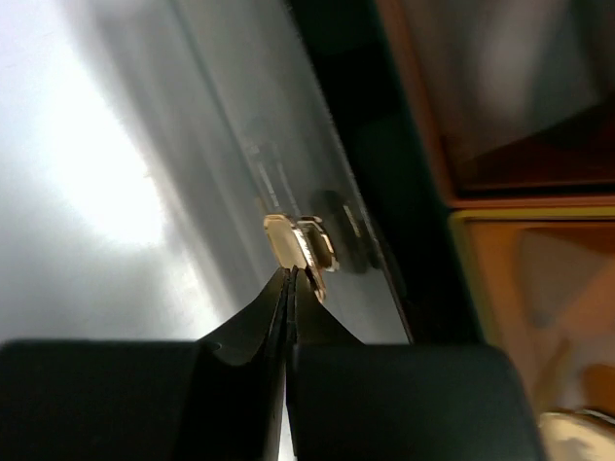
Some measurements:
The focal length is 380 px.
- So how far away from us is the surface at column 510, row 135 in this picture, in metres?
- 0.10 metres
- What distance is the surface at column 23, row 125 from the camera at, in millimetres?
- 201 millimetres
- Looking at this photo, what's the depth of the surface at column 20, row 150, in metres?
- 0.20 metres
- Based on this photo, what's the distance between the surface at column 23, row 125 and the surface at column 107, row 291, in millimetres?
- 100 millimetres
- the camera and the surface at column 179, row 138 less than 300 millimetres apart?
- yep
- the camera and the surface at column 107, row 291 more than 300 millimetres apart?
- nope
